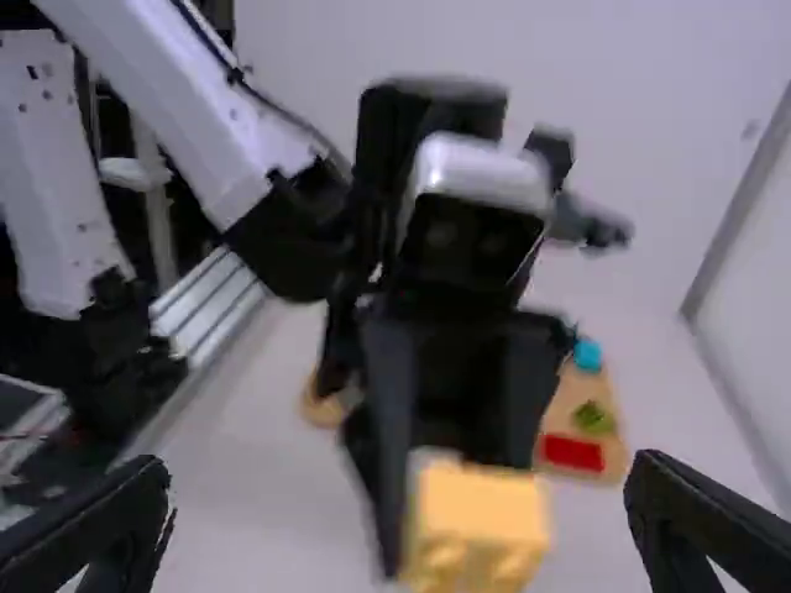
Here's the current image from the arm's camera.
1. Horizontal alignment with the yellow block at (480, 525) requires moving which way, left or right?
Right.
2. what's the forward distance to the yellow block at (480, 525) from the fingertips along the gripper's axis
Roughly 1.0 cm.
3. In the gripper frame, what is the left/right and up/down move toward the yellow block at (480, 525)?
1.9 cm to the right / 2.5 cm down.
